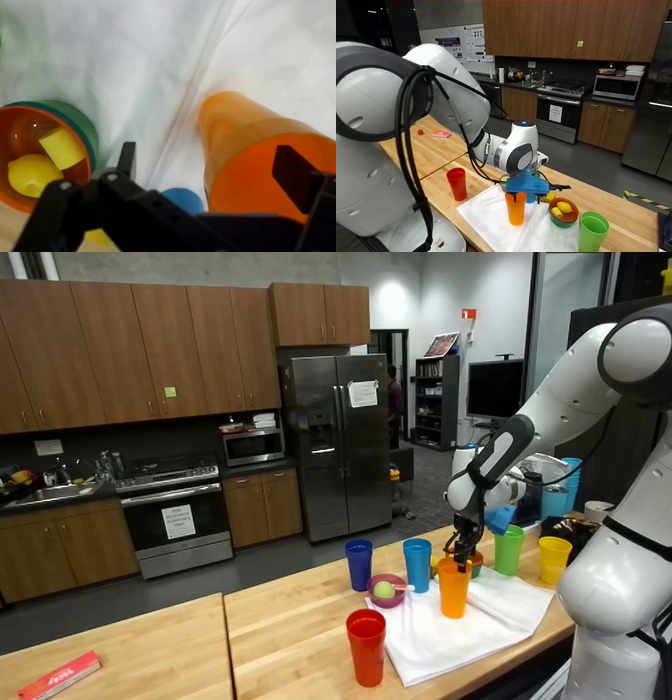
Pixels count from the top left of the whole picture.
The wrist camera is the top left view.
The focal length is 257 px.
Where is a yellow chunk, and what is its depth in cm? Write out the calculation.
Pixel: (62, 148)
Opposite edges: (53, 131), (75, 164)
Apparent size = √((75 − 53)² + (164 − 131)²) = 40 px
Real size ≈ 3.8 cm
Distance = focal length × real size / apparent size = 257 × 3.8 / 40 = 24.4 cm
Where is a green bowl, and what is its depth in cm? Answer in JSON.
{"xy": [84, 127], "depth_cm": 26.0}
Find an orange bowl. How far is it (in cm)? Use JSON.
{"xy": [0, 137], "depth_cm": 27.6}
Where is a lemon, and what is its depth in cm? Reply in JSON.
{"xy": [35, 175], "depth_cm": 25.8}
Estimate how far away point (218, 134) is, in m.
0.18
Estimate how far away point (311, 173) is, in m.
0.12
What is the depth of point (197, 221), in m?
0.08
